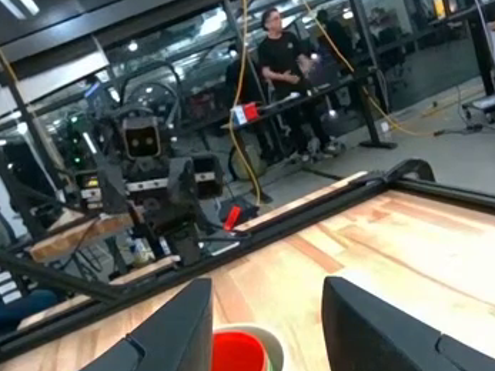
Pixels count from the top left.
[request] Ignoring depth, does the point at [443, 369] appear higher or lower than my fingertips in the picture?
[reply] lower
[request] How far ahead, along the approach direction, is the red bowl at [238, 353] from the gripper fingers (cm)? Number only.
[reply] 21
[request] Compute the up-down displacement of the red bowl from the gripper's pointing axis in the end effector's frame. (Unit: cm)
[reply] down: 17
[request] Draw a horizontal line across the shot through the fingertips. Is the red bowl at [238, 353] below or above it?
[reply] below
